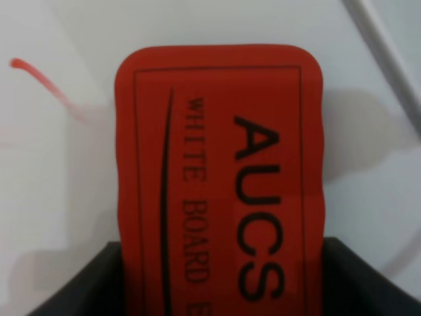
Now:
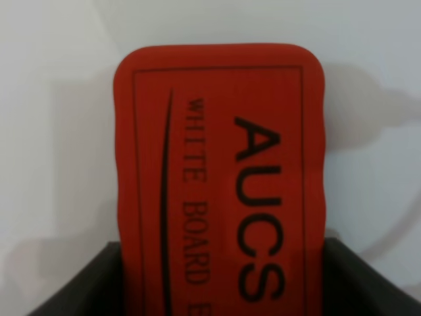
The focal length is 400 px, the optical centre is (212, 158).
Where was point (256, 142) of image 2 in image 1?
moved
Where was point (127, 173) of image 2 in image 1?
moved
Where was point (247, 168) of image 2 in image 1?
moved
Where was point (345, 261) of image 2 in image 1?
on the gripper
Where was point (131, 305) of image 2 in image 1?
on the gripper
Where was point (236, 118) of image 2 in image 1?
moved
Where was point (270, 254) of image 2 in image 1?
moved
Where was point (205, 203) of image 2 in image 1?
moved
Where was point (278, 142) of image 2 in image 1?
moved
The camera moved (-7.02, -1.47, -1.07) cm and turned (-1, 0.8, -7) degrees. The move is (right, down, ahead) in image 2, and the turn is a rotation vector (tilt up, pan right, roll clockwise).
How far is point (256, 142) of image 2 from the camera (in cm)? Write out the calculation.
Match in image 1: it moved, so can't triangulate
Depth ~ 10.1 cm
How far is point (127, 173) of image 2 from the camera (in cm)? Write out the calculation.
Match in image 1: it moved, so can't triangulate
Depth ~ 9.9 cm
